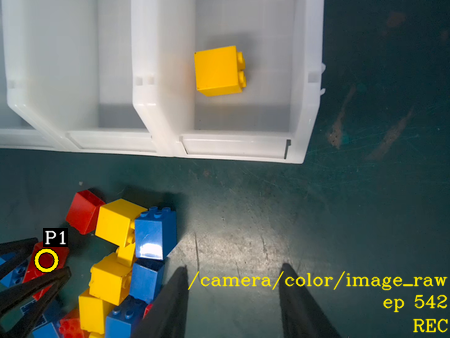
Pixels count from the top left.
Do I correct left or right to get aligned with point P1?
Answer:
Looks like left.
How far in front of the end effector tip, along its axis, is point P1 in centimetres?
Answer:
About 12.0cm.
